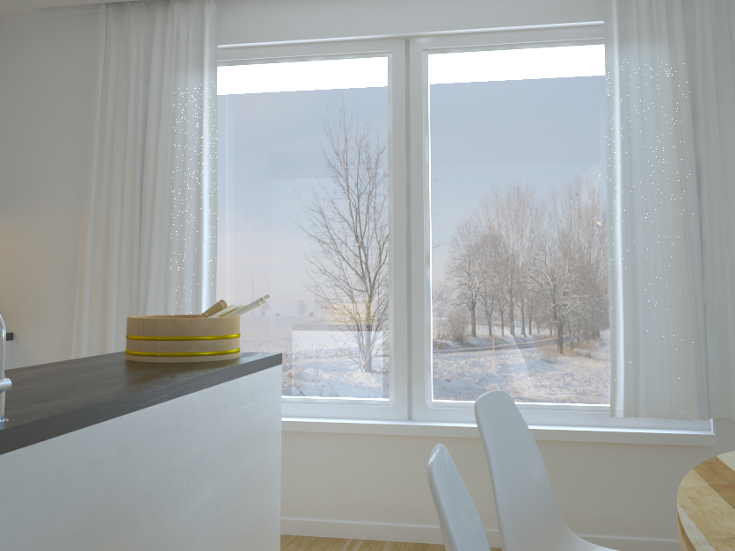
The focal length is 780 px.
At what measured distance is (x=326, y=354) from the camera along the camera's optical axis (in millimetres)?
3971

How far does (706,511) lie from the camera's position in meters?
1.64

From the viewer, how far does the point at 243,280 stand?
4.06 metres

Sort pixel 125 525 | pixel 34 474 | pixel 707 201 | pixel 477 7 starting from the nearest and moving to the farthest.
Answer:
pixel 34 474 → pixel 125 525 → pixel 707 201 → pixel 477 7

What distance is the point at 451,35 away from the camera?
3850 millimetres

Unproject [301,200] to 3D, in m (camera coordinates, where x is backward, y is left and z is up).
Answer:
(-4.01, 0.34, 0.39)

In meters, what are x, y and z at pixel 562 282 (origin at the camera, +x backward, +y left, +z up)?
(-3.77, -0.94, -0.03)

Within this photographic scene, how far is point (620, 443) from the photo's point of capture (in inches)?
143

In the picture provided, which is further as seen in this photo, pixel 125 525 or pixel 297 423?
pixel 297 423

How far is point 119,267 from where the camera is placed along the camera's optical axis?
401 cm

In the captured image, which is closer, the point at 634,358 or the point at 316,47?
the point at 634,358

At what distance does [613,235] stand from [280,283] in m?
1.65

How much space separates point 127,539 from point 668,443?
260cm

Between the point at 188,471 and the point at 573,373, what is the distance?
87.9 inches

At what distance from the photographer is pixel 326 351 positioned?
3970mm

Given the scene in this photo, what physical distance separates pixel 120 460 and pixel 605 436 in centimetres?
250

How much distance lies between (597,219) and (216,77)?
2052mm

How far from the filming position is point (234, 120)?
4.08 m

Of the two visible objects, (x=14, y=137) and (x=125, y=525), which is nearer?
(x=125, y=525)

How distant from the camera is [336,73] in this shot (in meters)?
3.99

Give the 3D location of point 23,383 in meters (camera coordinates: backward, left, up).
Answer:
(-1.92, 0.84, -0.26)

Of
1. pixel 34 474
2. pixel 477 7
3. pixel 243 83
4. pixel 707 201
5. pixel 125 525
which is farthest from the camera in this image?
pixel 243 83

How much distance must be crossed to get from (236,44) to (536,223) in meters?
1.81
